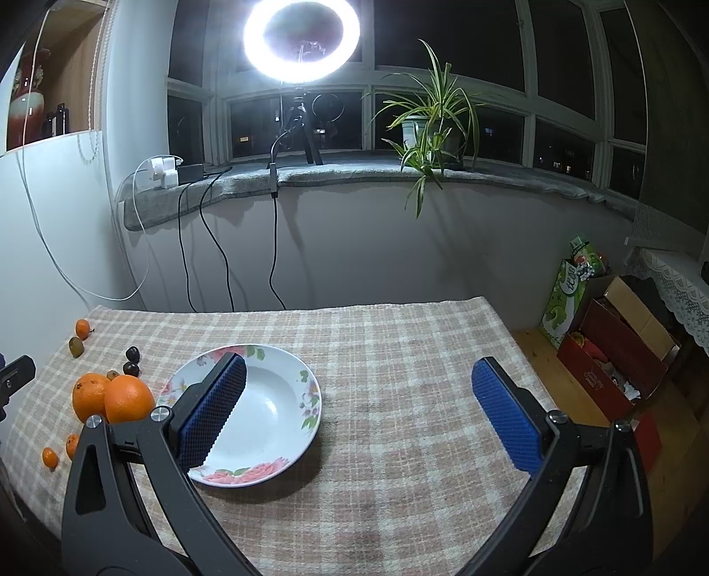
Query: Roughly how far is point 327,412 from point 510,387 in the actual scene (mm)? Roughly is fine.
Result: 223
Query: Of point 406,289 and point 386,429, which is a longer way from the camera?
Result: point 406,289
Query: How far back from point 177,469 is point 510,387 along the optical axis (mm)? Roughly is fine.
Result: 38
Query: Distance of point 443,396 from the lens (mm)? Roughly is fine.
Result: 274
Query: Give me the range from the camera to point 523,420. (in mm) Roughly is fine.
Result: 65
